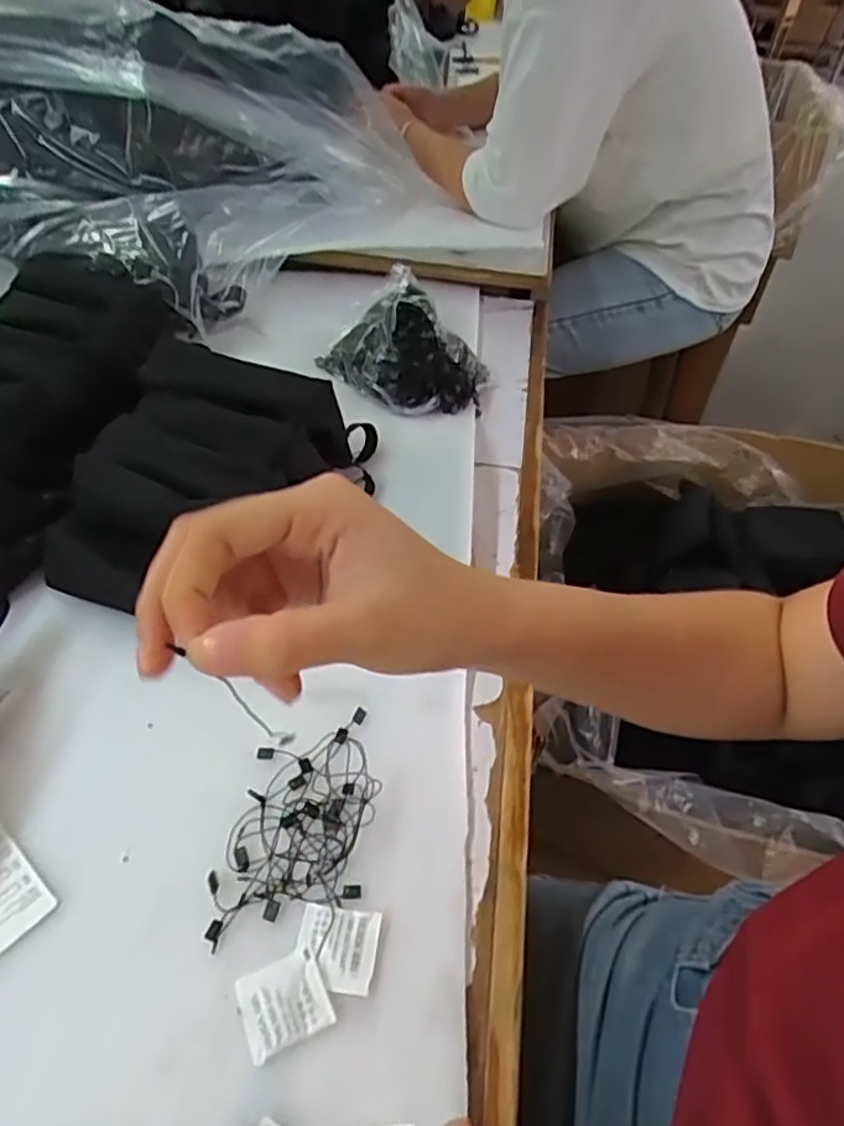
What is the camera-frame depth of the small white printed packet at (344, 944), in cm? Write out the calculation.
Edges: (348, 909), (334, 994)
Actual size across the line of sight ≈ 4.5 cm
Size in the image = √((348 − 334)² + (994 − 909)²) = 86 px
Focal length ≈ 690 px
Distance = focal length × actual size / size in the image = 690 × 4.5 / 86 = 36.1 cm
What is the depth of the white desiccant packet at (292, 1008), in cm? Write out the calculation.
Edges: (244, 1032), (327, 990)
Actual size across the line of sight ≈ 4.7 cm
Size in the image = √((327 − 244)² + (1032 − 990)²) = 93 px
Distance = focal length × actual size / size in the image = 690 × 4.7 / 93 = 34.9 cm
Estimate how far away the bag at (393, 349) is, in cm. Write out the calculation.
Edges: (360, 315), (479, 414)
Actual size across the line of sight ≈ 15.7 cm
Size in the image = √((479 − 360)² + (414 − 315)²) = 155 px
Distance = focal length × actual size / size in the image = 690 × 15.7 / 155 = 69.9 cm
